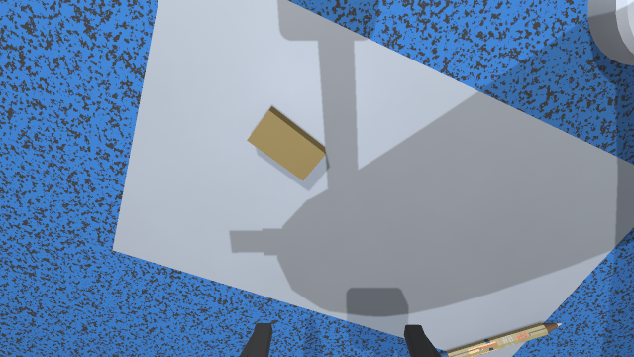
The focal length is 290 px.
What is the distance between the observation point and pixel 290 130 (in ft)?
0.59

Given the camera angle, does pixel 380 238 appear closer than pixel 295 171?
No

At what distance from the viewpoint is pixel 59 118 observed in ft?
0.63

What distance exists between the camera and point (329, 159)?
20.4 centimetres

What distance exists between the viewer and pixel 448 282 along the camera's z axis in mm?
246

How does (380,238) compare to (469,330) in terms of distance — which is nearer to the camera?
(380,238)

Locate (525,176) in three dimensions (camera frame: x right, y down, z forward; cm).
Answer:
(15.1, -0.2, 21.0)

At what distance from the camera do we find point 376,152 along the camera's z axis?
202mm

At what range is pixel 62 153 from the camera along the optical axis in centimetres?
20.0

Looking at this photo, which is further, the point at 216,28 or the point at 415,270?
the point at 415,270

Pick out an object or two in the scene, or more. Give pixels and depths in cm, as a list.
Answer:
- block [287,144]: 18.3 cm
- pencil [502,340]: 26.3 cm

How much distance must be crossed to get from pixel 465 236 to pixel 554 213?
0.222ft

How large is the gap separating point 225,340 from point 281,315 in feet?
0.20

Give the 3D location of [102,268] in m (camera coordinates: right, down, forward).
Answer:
(-0.174, 0.073, 0.236)

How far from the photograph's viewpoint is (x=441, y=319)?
0.26 meters

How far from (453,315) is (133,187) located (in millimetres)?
284

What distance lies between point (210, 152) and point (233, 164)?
17 mm

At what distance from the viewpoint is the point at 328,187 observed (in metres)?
0.21
